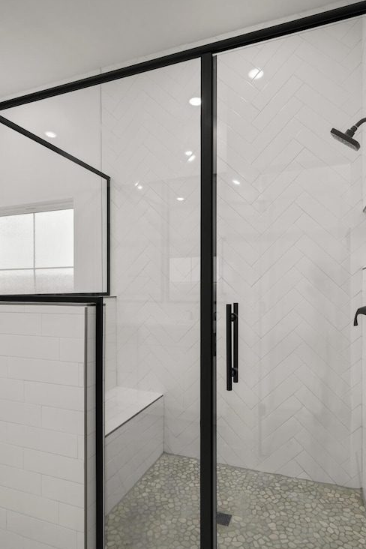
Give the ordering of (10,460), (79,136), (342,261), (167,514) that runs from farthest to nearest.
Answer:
(79,136) > (10,460) > (167,514) > (342,261)

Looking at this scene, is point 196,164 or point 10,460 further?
point 10,460

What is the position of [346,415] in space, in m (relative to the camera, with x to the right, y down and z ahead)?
(0.52, 0.45, 1.08)

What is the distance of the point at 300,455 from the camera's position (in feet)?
3.67

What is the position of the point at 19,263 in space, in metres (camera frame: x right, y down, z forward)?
(-0.90, -0.06, 1.99)

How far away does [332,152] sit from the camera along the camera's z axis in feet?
3.73

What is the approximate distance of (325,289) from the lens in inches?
44.1

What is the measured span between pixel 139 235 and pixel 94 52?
6.83 ft

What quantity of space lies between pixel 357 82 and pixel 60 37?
7.53 feet

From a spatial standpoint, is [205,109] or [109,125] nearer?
[205,109]

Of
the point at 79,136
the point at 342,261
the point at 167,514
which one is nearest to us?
the point at 342,261

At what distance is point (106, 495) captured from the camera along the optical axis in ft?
4.77

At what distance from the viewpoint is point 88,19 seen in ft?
8.00

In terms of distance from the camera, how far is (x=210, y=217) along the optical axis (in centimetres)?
127

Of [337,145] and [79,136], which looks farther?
[79,136]

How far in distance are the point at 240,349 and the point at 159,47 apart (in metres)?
2.45

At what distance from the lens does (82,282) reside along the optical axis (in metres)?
1.73

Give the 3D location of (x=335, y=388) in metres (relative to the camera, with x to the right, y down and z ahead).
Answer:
(0.49, 0.37, 1.10)

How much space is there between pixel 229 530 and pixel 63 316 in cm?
104

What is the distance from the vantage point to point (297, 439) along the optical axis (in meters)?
1.12

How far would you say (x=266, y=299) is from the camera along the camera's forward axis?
3.88 ft

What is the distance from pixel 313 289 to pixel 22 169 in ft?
8.76

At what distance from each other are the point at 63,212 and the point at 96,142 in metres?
0.43
